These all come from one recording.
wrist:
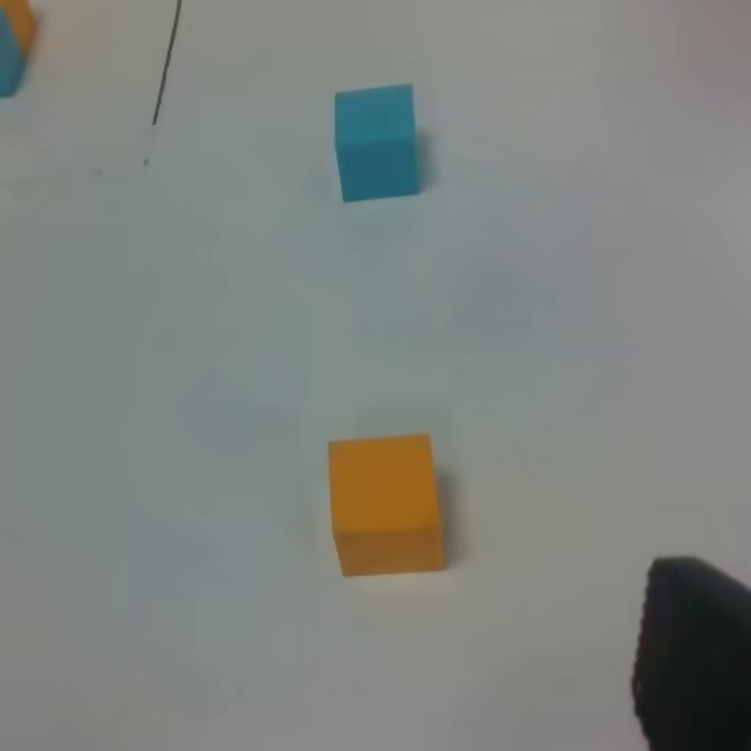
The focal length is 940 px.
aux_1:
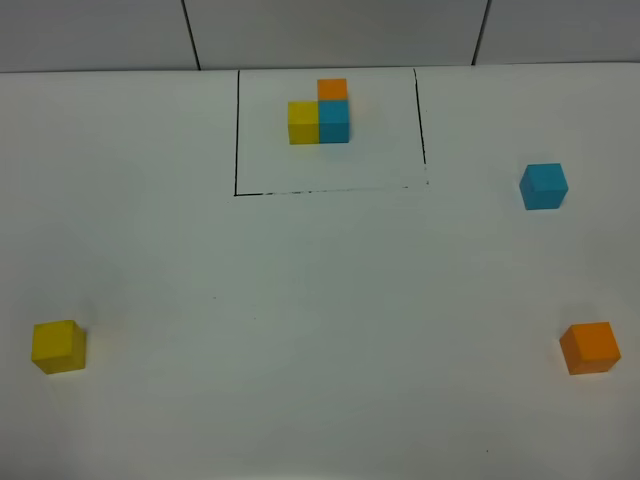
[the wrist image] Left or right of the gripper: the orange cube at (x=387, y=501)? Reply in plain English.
Horizontally, the orange cube at (x=387, y=501) is offset from the gripper to the right.
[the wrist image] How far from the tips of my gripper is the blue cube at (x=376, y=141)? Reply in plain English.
From the fingertips, the distance to the blue cube at (x=376, y=141) comes to 38.4 cm.
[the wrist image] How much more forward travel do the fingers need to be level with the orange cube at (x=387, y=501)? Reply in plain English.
The axial distance from the jaws to the orange cube at (x=387, y=501) is 21.1 cm.
